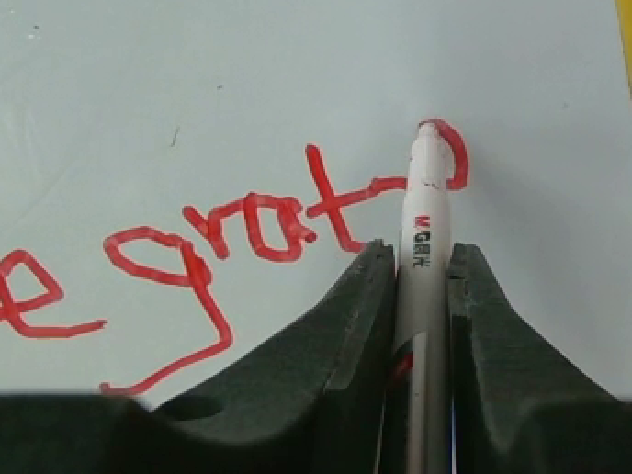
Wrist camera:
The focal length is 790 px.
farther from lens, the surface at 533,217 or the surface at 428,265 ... surface at 533,217
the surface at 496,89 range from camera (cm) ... 17.8
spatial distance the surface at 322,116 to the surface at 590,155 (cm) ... 6.5
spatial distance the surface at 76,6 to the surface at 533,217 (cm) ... 11.6
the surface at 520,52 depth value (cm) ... 17.3
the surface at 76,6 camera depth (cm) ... 17.6
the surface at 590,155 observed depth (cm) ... 18.4
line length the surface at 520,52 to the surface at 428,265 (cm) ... 6.7
